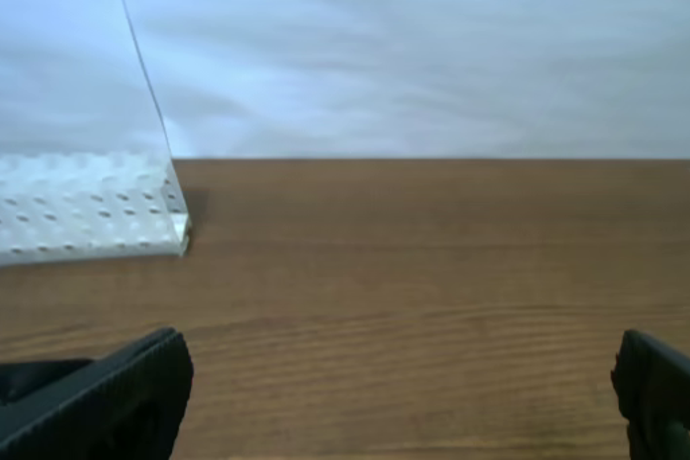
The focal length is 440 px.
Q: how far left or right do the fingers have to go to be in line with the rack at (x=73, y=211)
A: For the rack at (x=73, y=211): 12.0 in to the left.
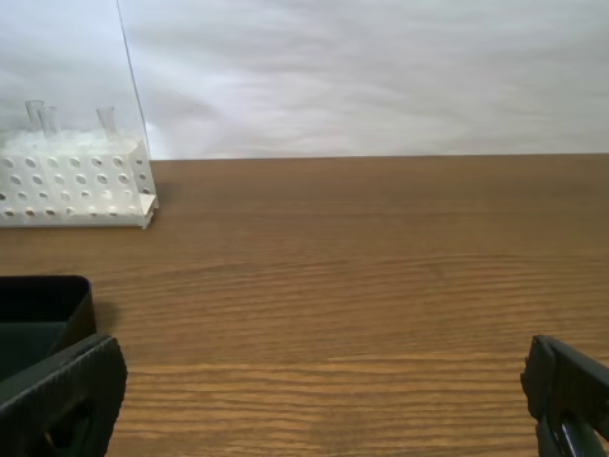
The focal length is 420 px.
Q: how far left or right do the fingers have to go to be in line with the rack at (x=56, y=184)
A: For the rack at (x=56, y=184): 11.4 in to the left.
